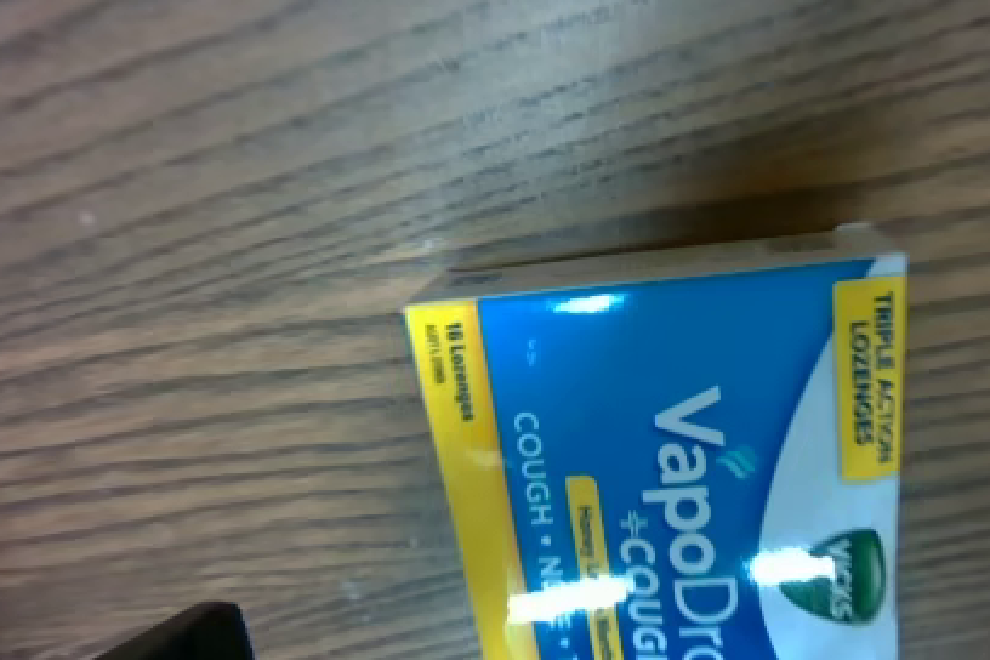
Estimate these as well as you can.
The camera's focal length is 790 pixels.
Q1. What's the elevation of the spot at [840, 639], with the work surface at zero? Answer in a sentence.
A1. Measured up from the work surface, the spot at [840, 639] is at 3.1 centimeters.

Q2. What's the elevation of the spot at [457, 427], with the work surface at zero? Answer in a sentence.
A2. Measured up from the work surface, the spot at [457, 427] is at 2.9 centimeters.

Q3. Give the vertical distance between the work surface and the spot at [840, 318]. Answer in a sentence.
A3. The spot at [840, 318] is 3.1 centimeters above the work surface.

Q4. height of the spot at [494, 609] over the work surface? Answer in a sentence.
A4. Measured up from the work surface, the spot at [494, 609] is at 3.0 centimeters.

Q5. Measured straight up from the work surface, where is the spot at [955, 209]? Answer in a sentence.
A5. Relative to the work surface, the height of the spot at [955, 209] is 0.0 centimeters.

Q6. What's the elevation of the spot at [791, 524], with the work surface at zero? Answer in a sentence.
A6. The spot at [791, 524] is 3.2 centimeters above the work surface.

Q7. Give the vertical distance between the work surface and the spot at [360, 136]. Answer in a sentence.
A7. Relative to the work surface, the height of the spot at [360, 136] is 0.0 centimeters.

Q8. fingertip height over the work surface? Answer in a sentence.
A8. The tool tip's height over the work surface is 7.3 centimeters.

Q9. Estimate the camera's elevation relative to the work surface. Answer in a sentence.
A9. The camera is 15.0 centimeters above the work surface.

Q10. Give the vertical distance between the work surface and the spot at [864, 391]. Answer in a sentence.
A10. Relative to the work surface, the height of the spot at [864, 391] is 3.1 centimeters.

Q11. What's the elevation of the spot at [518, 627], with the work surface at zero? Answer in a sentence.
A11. Measured up from the work surface, the spot at [518, 627] is at 3.0 centimeters.

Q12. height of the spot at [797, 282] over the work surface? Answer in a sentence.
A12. Relative to the work surface, the height of the spot at [797, 282] is 3.0 centimeters.

